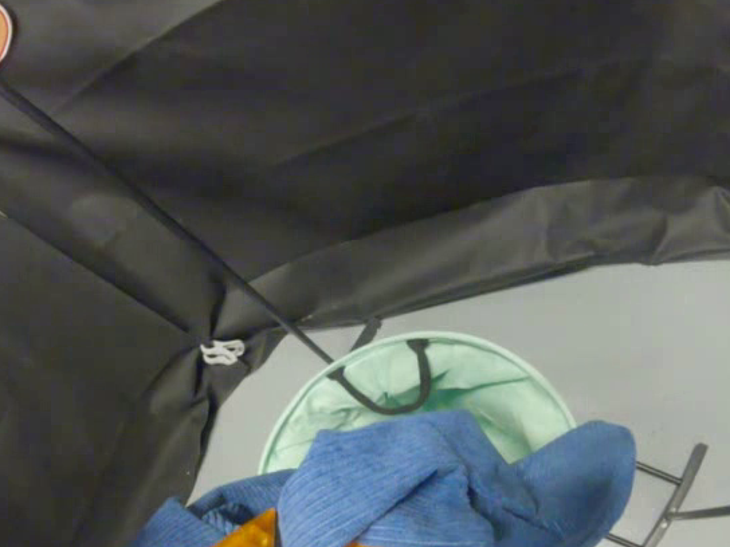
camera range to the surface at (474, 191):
783 mm
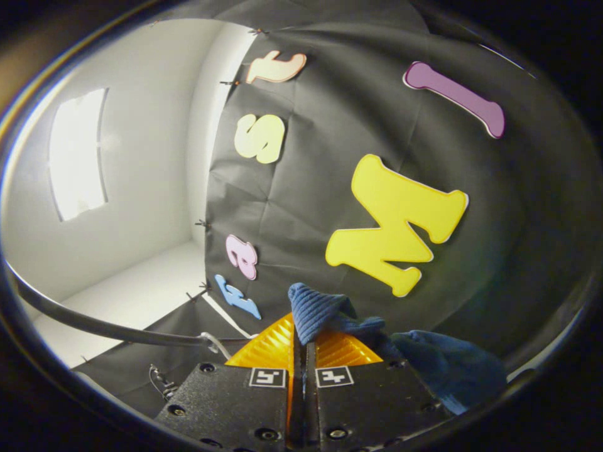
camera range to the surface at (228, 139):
787 mm
